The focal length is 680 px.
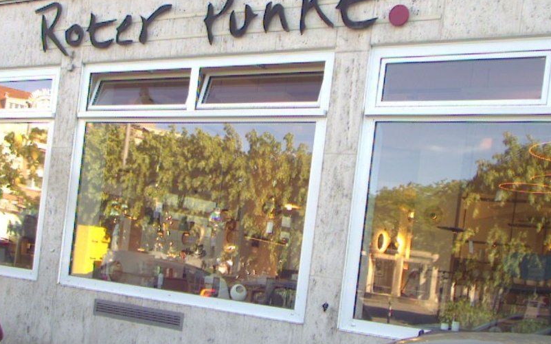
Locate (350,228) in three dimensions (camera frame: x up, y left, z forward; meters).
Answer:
(-0.53, -0.70, 6.47)

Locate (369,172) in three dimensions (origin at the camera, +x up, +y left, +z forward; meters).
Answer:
(-0.01, -0.88, 6.54)

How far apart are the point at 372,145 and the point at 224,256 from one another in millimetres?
15937

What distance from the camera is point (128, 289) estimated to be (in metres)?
7.51

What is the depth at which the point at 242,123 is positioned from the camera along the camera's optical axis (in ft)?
23.7

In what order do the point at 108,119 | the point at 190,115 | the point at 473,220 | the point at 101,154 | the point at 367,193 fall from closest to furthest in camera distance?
1. the point at 367,193
2. the point at 190,115
3. the point at 108,119
4. the point at 101,154
5. the point at 473,220

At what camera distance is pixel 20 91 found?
1220 centimetres

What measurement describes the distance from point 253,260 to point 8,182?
6.36 m

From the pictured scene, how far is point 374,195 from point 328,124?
800 mm

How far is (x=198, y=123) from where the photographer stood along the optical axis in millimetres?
7483

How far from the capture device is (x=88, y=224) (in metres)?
8.35

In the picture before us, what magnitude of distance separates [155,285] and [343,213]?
3606 mm

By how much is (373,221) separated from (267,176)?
6.19 metres

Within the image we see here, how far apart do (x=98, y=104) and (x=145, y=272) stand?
2.40 meters

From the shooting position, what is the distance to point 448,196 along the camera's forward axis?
11.6 meters

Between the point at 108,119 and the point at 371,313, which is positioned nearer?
the point at 371,313

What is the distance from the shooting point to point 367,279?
6746 mm

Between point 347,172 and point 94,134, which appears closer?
point 347,172

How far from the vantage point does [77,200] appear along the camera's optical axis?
808 centimetres

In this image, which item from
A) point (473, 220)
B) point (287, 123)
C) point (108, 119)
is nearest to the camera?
point (287, 123)

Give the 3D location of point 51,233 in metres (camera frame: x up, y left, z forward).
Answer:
(-0.71, 2.75, 8.14)

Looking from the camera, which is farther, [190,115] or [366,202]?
[190,115]

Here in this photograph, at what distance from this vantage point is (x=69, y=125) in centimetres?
824
